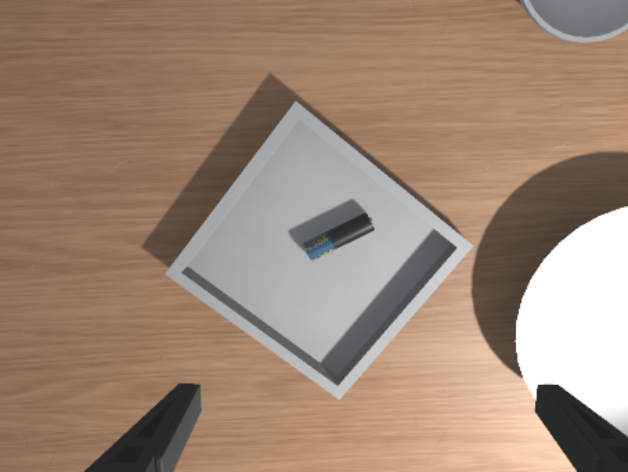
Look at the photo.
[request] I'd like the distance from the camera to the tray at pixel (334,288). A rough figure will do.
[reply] ~14 inches
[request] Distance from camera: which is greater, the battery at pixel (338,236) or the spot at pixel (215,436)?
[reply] The spot at pixel (215,436)
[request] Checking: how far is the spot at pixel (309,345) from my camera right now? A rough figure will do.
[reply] ~15 inches
